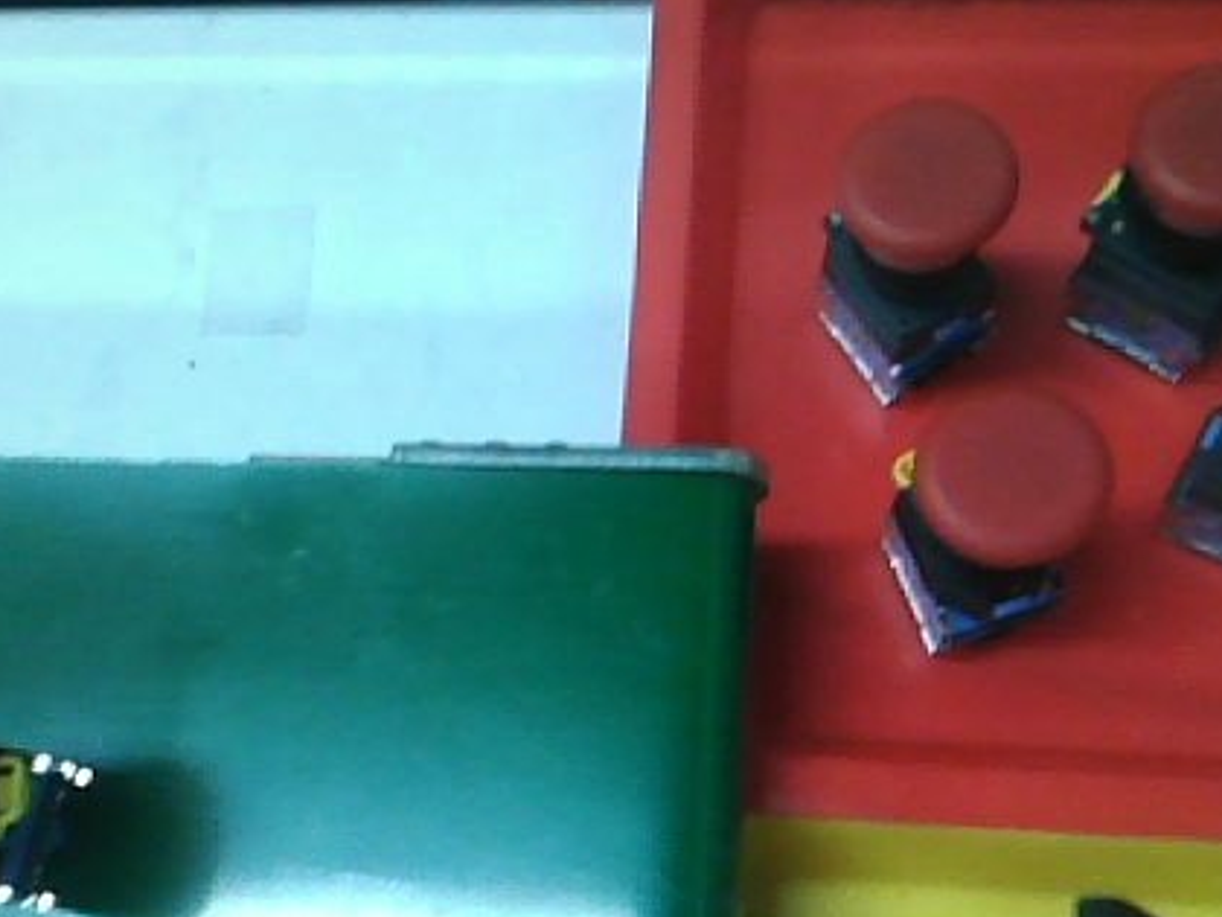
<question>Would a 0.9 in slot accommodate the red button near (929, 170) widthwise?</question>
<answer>No.</answer>
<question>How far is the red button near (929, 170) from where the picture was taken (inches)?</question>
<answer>12.0 in, roughly.</answer>
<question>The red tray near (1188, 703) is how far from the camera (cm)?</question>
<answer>I'd say 34.3 cm.</answer>
